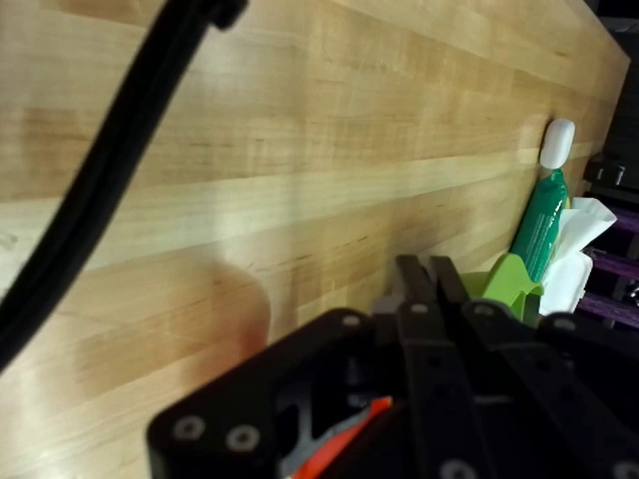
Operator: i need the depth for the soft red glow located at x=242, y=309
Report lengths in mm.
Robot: Maybe 235mm.
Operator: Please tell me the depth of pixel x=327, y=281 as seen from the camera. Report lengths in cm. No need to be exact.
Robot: Close to 29cm.
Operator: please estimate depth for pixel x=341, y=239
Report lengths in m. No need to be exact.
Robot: Approximately 0.29m.
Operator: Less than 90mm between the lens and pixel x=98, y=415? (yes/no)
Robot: No
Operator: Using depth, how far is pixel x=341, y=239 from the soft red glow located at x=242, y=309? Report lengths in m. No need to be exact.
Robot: 0.08m
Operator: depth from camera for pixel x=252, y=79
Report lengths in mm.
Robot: Roughly 196mm.
